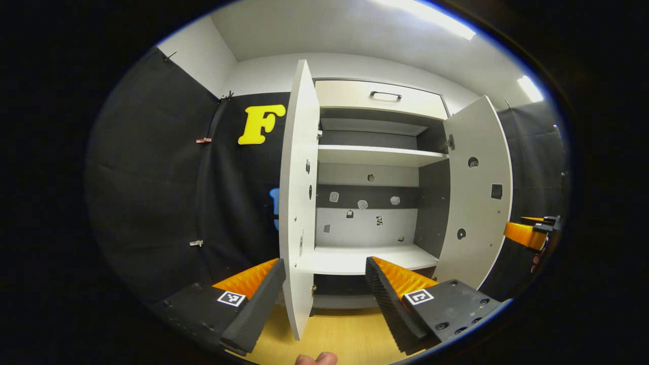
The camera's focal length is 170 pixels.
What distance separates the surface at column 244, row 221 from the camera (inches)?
32.2 in.
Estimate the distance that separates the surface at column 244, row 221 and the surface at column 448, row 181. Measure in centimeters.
99.8 cm.
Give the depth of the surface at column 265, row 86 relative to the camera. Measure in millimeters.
1038 mm.
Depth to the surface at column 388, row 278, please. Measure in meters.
0.093 m.
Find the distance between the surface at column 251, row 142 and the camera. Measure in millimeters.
844 mm.
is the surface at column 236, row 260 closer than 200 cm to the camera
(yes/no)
Yes.
